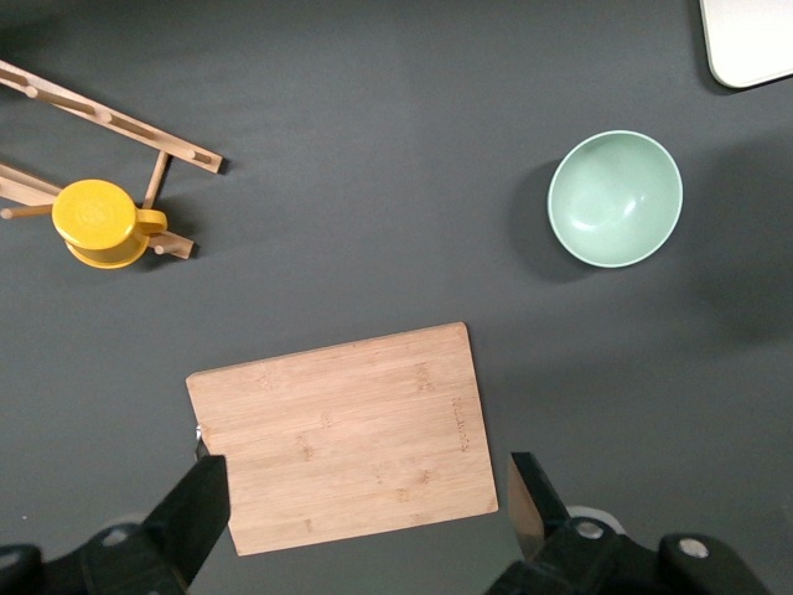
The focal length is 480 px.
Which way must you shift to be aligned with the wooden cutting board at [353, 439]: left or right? Left.
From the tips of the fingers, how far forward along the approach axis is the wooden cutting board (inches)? 15.4 in.
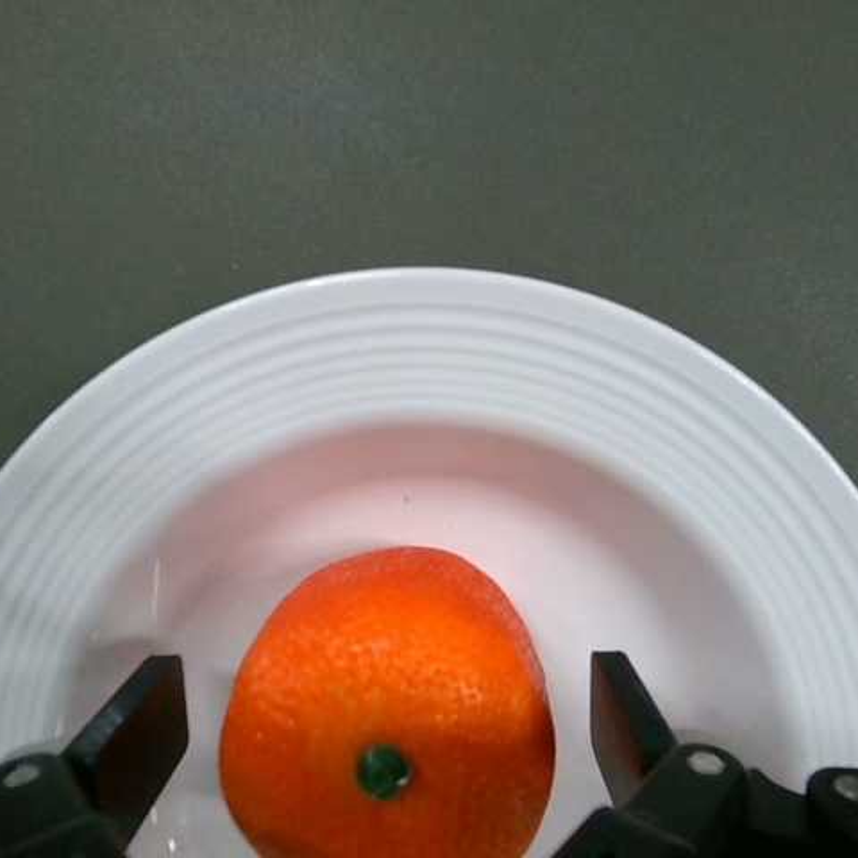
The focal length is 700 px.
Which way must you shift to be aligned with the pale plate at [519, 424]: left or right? Right.
